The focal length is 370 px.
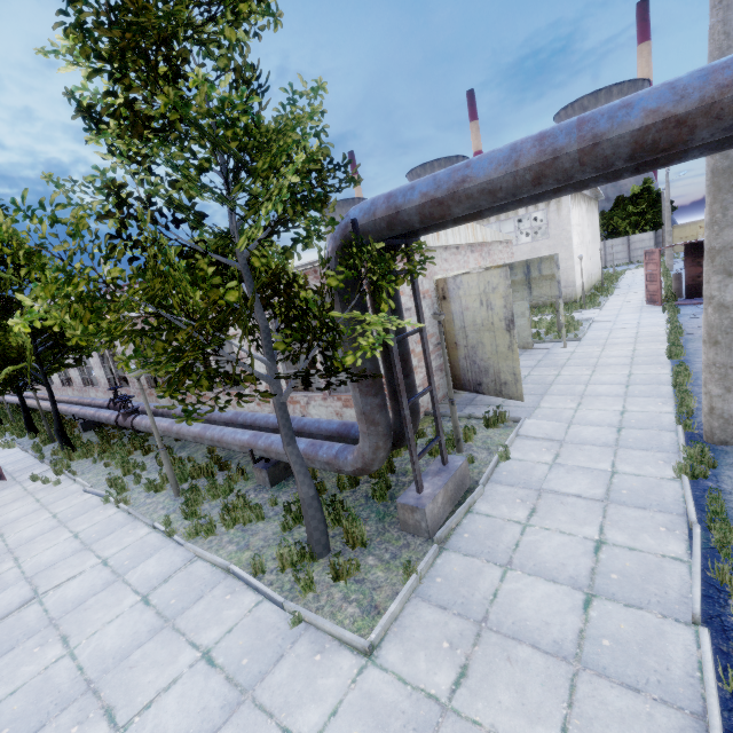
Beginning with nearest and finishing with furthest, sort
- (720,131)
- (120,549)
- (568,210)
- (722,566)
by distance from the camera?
1. (720,131)
2. (722,566)
3. (120,549)
4. (568,210)

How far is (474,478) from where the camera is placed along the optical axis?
24.6 ft

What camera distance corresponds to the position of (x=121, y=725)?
161 inches

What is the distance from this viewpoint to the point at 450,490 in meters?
6.62

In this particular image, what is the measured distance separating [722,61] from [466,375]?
9.67 metres

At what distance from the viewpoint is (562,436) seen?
8.38 m

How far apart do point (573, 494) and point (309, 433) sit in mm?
5631

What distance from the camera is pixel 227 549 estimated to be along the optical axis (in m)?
6.87

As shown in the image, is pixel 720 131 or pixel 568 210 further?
pixel 568 210

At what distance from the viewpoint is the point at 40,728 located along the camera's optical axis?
14.0 feet

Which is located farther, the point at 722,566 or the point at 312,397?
the point at 312,397

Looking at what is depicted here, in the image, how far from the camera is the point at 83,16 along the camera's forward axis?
12.0 ft

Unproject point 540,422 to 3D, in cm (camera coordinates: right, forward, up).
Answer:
(437, 923, -140)

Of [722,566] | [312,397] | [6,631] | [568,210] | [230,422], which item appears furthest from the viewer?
[568,210]

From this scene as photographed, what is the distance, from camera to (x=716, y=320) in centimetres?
649

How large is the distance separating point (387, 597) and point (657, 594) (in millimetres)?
3292

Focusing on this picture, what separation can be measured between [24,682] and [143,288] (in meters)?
5.58

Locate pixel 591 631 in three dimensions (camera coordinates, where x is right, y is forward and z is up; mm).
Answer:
(2519, 4102, -2967)

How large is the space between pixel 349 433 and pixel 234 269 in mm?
4099

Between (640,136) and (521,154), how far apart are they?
3.28 ft

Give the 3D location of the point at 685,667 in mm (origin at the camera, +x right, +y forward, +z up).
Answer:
(3131, 3598, -2951)

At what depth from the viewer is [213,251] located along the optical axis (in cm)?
605

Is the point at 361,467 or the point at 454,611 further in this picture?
the point at 361,467
